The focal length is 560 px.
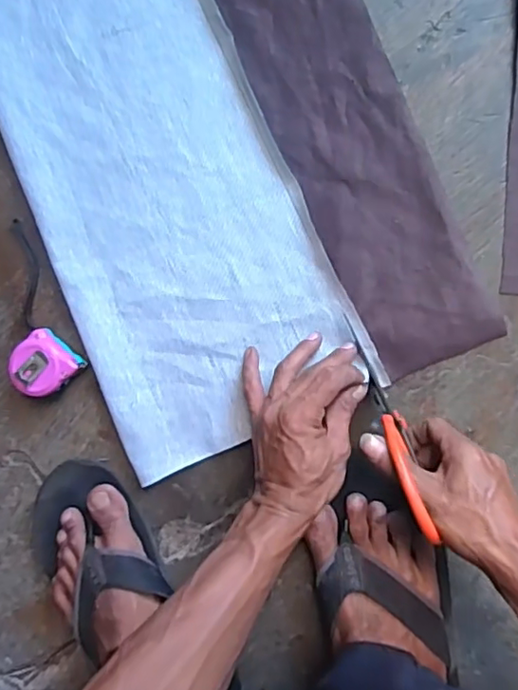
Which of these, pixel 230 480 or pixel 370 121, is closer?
pixel 370 121

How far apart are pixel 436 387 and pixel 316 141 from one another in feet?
0.861

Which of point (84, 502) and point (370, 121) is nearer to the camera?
point (370, 121)

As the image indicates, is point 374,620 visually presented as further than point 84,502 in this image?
No

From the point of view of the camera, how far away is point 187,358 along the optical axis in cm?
56.2

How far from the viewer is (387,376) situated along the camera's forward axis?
0.528 metres

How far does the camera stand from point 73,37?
1.752 feet

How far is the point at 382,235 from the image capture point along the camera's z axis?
0.528 m

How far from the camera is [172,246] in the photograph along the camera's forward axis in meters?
0.552

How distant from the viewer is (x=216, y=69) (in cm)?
52.8

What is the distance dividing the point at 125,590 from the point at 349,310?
319 millimetres

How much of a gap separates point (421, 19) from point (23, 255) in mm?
465

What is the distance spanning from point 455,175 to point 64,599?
545 millimetres

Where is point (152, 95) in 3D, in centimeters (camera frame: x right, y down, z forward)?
(-10.8, -25.3, 53.7)

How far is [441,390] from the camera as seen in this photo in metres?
0.547

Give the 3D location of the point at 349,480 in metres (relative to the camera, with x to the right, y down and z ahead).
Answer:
(0.085, 0.122, 0.559)

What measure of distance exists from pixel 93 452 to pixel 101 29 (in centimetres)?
42.7

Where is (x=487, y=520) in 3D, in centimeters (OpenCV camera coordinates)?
(16.5, 12.2, 43.3)

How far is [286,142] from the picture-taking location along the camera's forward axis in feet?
1.734

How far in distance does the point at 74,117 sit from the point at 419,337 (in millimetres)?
406

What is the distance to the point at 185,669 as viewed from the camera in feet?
1.257
